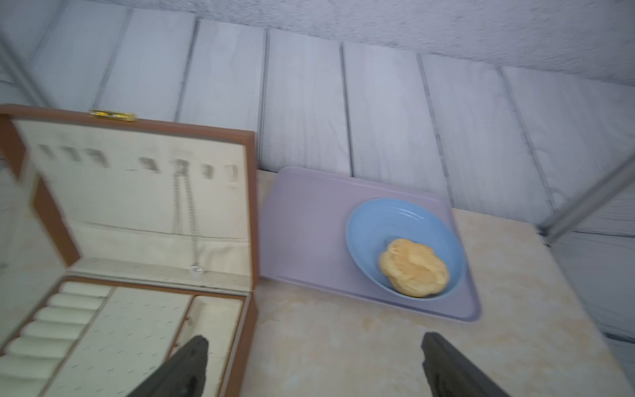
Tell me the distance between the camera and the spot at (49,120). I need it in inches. 7.5 in
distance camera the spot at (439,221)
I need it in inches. 16.7 in
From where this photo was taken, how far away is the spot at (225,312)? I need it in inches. 9.8 in
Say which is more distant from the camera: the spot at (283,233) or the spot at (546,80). The spot at (546,80)
